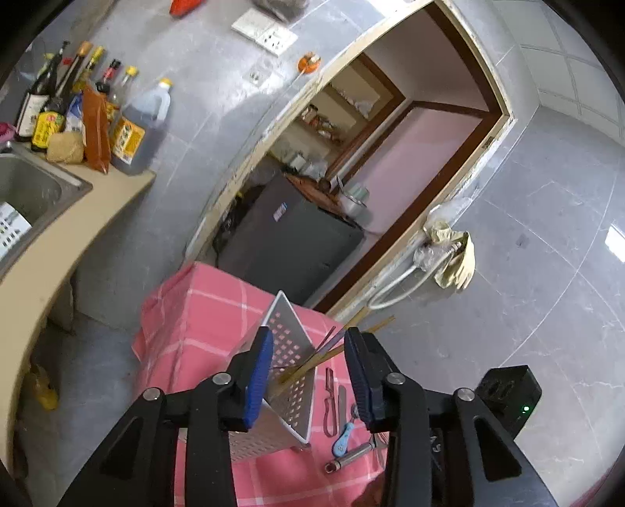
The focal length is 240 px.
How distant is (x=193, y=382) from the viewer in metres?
0.25

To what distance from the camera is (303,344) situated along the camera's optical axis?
238 mm

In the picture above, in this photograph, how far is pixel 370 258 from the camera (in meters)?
1.10

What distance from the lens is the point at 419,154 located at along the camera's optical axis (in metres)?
1.33

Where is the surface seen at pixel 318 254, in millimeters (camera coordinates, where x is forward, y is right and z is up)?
(1362, 55, 100)

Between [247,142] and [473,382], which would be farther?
[473,382]

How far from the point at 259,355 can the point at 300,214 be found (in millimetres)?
1117

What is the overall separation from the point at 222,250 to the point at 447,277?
148.8cm

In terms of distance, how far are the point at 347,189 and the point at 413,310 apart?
1.01 m

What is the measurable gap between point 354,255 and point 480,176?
2.809ft

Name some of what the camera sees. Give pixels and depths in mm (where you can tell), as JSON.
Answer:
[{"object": "red peeler", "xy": [330, 405], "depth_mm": 384}, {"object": "dark cabinet", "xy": [288, 234], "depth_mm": 1222}, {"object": "pink checked tablecloth", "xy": [195, 312], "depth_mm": 343}, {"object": "counter", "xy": [46, 253]}, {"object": "white perforated utensil holder", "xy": [288, 386], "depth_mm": 217}, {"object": "steel sink", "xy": [31, 191]}]

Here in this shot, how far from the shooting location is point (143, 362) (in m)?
0.36

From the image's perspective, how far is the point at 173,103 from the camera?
44.2cm

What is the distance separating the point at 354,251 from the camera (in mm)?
1435

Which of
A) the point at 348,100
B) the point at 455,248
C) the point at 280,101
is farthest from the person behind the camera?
the point at 348,100

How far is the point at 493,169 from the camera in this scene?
2.705 ft

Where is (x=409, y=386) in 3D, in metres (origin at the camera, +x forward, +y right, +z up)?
(0.074, 0.036, -0.041)

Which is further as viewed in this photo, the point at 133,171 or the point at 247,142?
the point at 247,142
